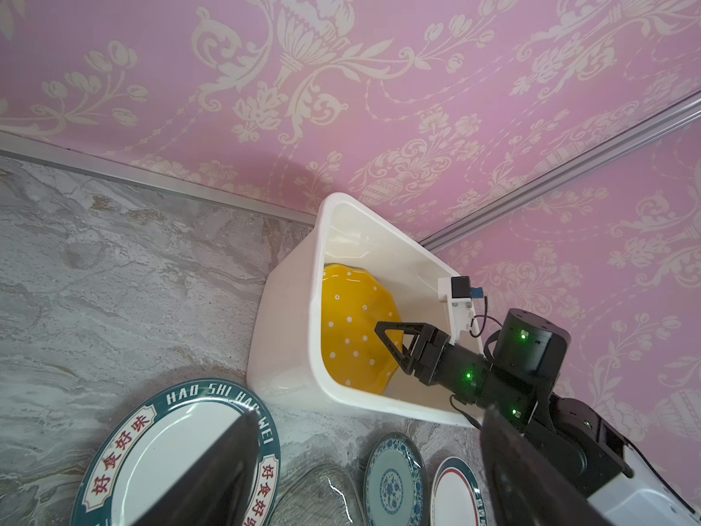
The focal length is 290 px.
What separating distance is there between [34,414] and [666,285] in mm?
892

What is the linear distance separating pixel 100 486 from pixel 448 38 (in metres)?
0.54

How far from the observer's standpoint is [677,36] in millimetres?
372

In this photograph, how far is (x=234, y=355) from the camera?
394 millimetres

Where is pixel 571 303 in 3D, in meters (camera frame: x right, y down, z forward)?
(0.486, 0.082, 0.615)

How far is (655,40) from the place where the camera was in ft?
1.22

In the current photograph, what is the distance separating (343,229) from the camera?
1.352ft

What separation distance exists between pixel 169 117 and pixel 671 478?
37.14 inches

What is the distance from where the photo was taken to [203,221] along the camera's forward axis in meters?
0.43

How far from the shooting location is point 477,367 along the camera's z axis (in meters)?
0.35

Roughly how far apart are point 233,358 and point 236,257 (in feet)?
0.44

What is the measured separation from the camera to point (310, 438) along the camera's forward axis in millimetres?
418

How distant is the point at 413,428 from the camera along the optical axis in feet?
1.82

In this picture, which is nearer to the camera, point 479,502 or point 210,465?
point 210,465

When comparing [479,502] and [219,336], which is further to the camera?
[479,502]

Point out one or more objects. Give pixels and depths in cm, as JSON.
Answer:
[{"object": "yellow dotted plate", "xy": [358, 327], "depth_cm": 47.3}]

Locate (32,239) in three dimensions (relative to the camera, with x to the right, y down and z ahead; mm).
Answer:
(-309, -22, 309)
